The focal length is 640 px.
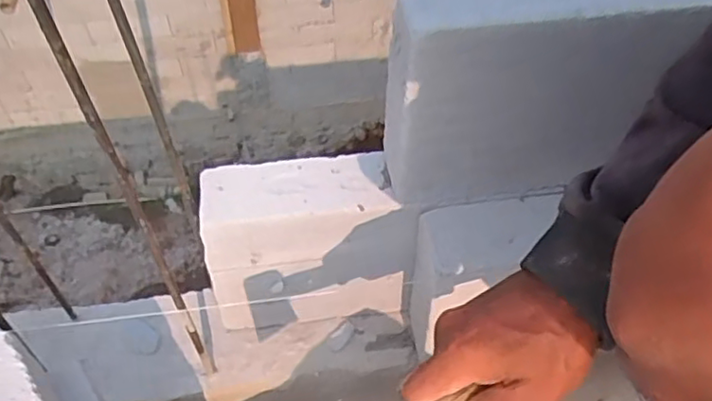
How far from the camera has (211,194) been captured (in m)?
0.609

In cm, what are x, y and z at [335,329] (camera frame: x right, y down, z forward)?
(-2.3, 14.8, 73.5)

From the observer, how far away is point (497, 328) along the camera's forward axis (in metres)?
0.354

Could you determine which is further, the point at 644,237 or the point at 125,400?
the point at 125,400

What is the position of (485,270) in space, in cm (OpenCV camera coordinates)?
(11.5, 6.2, 57.2)

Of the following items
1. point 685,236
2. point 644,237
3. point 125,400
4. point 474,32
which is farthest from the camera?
point 125,400

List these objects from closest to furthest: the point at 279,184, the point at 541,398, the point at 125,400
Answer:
the point at 541,398 < the point at 279,184 < the point at 125,400

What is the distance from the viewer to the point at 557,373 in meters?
0.351

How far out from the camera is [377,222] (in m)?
0.620

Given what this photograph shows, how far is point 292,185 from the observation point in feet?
2.028

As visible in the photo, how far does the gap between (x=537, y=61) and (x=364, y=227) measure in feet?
0.756

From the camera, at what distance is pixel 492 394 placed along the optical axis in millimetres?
359

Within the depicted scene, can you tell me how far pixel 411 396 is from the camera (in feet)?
1.217

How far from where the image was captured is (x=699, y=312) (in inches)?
7.50

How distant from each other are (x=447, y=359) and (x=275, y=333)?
16.17 inches

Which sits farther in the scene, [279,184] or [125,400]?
[125,400]

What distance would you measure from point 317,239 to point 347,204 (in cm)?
5.2

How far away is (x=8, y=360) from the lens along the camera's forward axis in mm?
447

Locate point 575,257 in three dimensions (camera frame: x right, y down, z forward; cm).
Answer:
(12.3, 3.2, 36.0)

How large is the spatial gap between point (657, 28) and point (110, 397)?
62.8 cm

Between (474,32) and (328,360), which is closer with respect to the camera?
(474,32)

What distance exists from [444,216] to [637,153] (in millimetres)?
254
